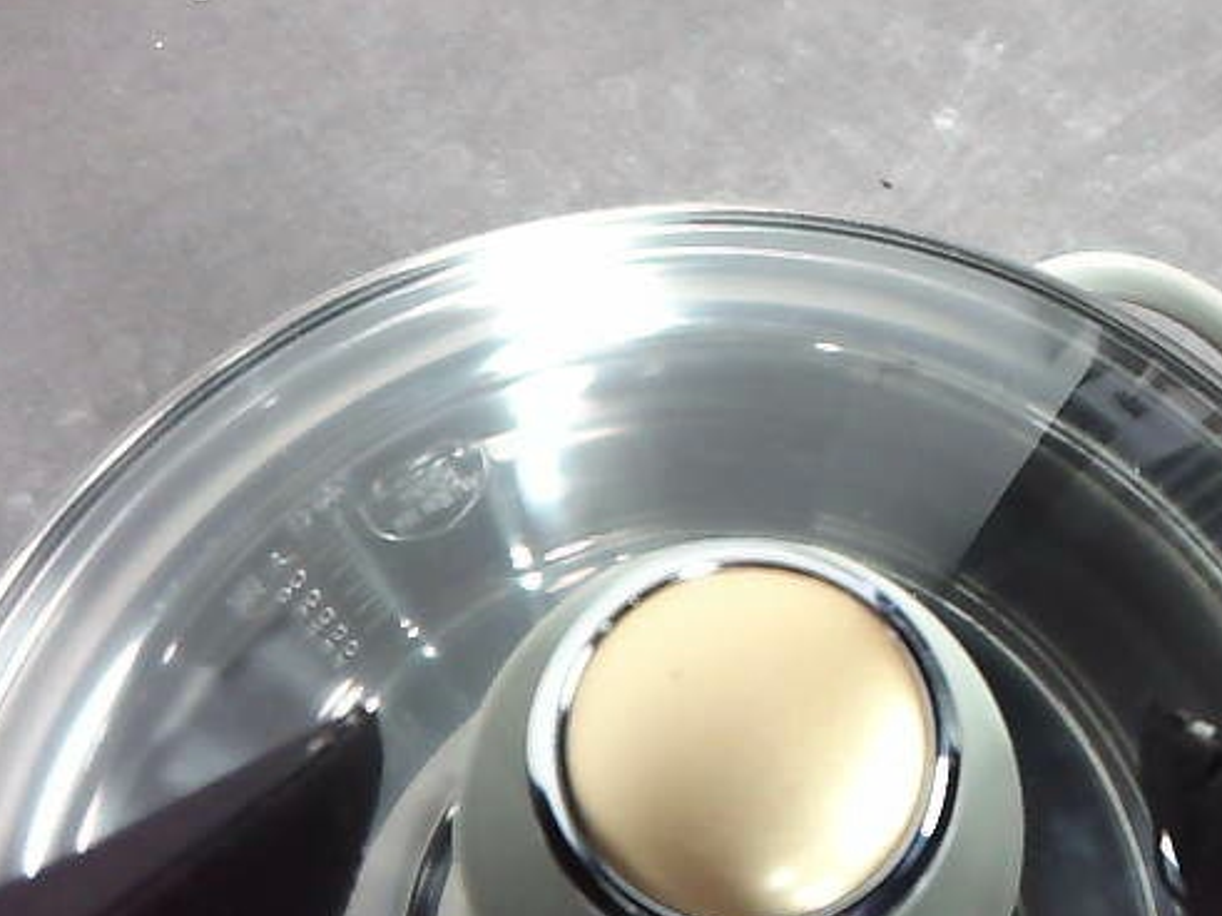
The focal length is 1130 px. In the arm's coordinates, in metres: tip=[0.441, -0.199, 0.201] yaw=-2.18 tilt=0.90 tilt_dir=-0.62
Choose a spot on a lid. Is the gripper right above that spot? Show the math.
Lid: at (526, 409)
Going straight down, the gripper lands at: (761, 737)
Error right in the picture ≈ -0.045 m
Error up in the picture ≈ 0.086 m
Picture right, in the arm's axes = (cos(yaw), sin(yaw)) = (cos(-2.18), sin(-2.18)) = (-0.572, -0.820)
Picture up, in the arm's axes = (-sin(yaw), cos(yaw)) = (0.820, -0.572)
Move = error right × picture right + error up × picture up = -0.045 × (-0.572, -0.820) + 0.086 × (0.820, -0.572) = (0.096, -0.012) m
Goal = tip + move = (0.441, -0.199) + (0.096, -0.012) = (0.537, -0.211) m
Distance to move = √(0.096² + (-0.012)²) = 0.097 m
Lined up (within 0.02 m)? 0.097 ≥ 0.02, so no
